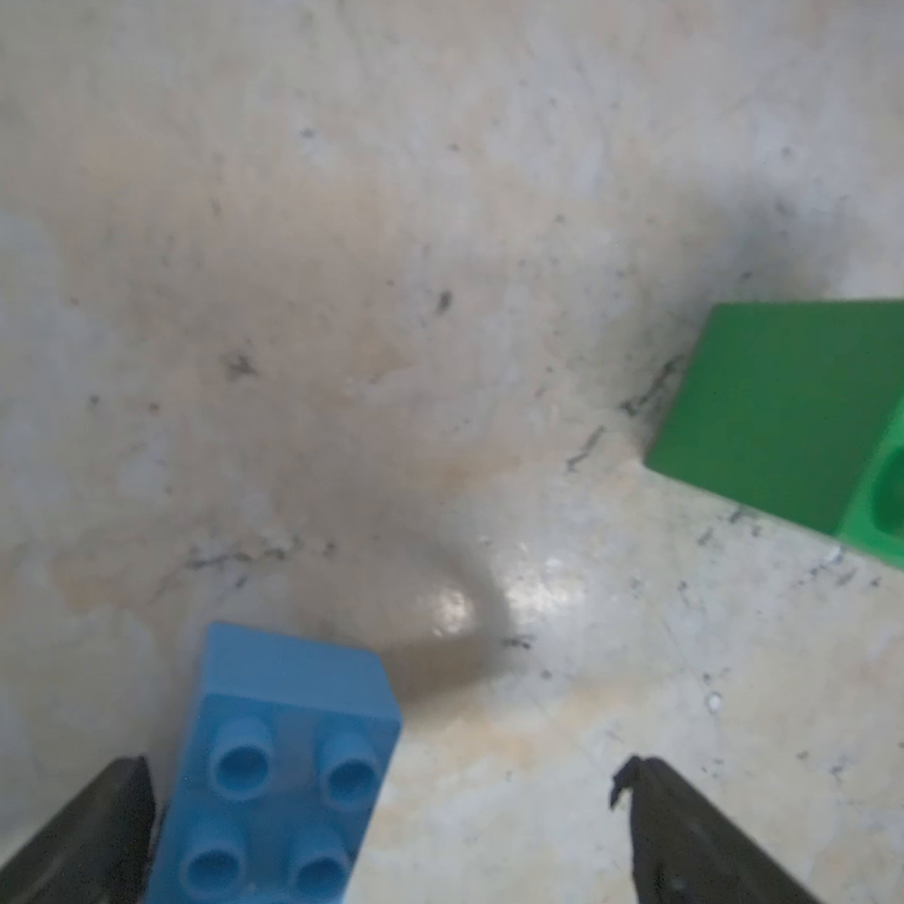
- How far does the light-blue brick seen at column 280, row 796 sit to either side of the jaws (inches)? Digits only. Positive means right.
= -0.5
